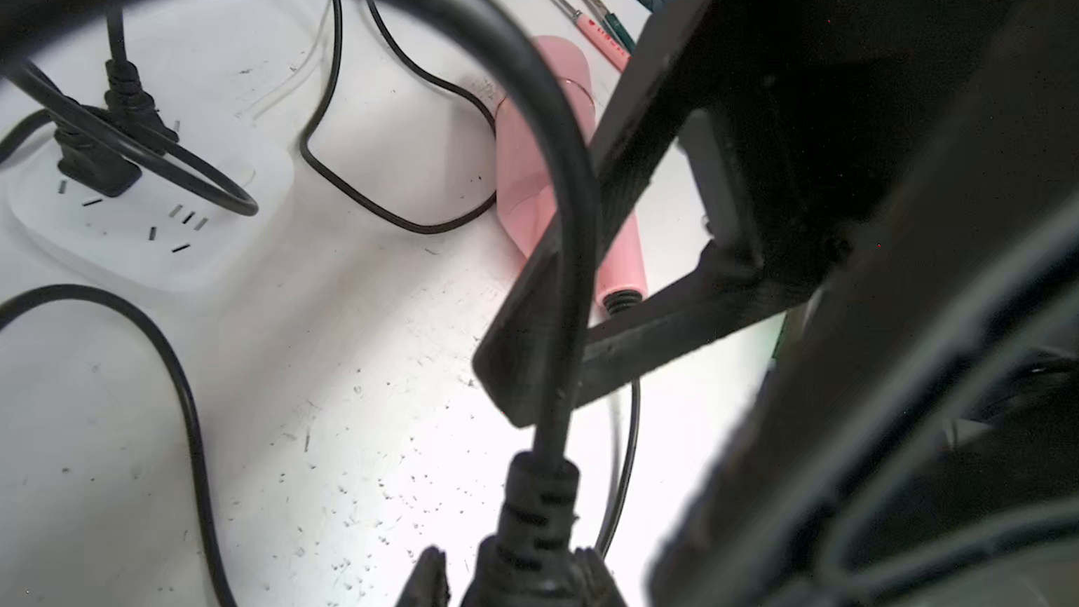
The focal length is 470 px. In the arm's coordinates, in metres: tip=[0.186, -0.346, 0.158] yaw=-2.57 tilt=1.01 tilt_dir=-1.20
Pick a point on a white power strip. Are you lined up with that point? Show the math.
White power strip: at (153, 242)
Spot straight below the gripper: (408, 578)
Error right in the image ≈ -0.130 m
Error up in the image ≈ 0.123 m
Image right, in the arm's axes = (cos(yaw), sin(yaw)) = (cos(-2.57), sin(-2.57)) = (-0.841, -0.541)
Image up, in the arm's axes = (-sin(yaw), cos(yaw)) = (0.541, -0.841)
Move = error right × image right + error up × image up = -0.130 × (-0.841, -0.541) + 0.123 × (0.541, -0.841) = (0.176, -0.033) m
New position = tip + move = (0.186, -0.346) + (0.176, -0.033) = (0.362, -0.379) m
Length of the move = √(0.176² + (-0.033)²) = 0.179 m
Lined up (within 0.02 m)? 0.179 ≥ 0.02, so no
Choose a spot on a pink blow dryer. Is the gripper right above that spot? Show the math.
Pink blow dryer: at (526, 213)
Spot straight below the gripper: (408, 578)
Error right in the image ≈ 0.042 m
Error up in the image ≈ 0.168 m
Image right, in the arm's axes = (cos(yaw), sin(yaw)) = (cos(-2.57), sin(-2.57)) = (-0.841, -0.541)
Image up, in the arm's axes = (-sin(yaw), cos(yaw)) = (0.541, -0.841)
Move = error right × image right + error up × image up = 0.042 × (-0.841, -0.541) + 0.168 × (0.541, -0.841) = (0.056, -0.164) m
New position = tip + move = (0.186, -0.346) + (0.056, -0.164) = (0.242, -0.510) m
Length of the move = √(0.056² + (-0.164)²) = 0.173 m
Lined up (within 0.02 m)? 0.173 ≥ 0.02, so no
